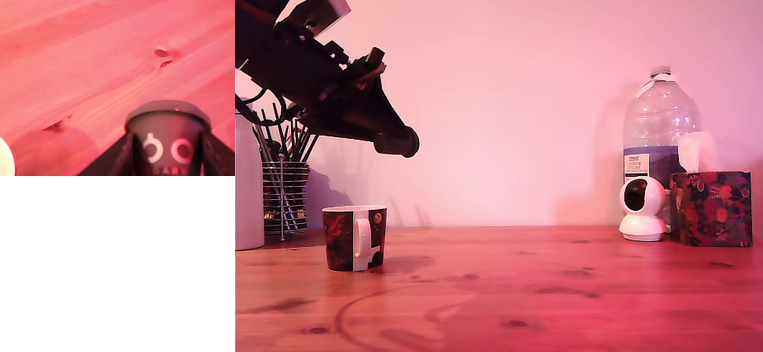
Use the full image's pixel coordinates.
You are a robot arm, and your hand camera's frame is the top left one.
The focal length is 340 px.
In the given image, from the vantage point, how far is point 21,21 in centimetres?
41.7

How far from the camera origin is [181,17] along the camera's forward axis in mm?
432

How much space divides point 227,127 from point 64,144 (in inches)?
6.22

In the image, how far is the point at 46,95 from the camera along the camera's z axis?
1.143ft

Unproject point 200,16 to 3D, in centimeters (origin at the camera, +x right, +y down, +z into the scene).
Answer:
(11.0, -9.5, 43.4)

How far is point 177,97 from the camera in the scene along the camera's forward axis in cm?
35.1

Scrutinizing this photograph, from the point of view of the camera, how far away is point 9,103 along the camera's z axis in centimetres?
34.2

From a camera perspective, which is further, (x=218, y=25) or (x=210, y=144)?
(x=218, y=25)

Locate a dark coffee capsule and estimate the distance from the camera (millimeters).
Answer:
[167,172], 112 millimeters

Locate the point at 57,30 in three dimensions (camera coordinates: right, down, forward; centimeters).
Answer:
(-7.2, -6.9, 40.9)

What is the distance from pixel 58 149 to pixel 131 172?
19.8cm

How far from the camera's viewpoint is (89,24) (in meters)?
0.418

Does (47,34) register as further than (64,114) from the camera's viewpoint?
Yes

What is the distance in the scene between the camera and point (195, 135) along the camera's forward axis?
4.70 inches

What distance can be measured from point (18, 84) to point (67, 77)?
4.9 cm

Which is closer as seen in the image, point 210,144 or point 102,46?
point 210,144

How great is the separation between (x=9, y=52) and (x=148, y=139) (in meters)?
0.301

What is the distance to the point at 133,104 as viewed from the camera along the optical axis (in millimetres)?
344
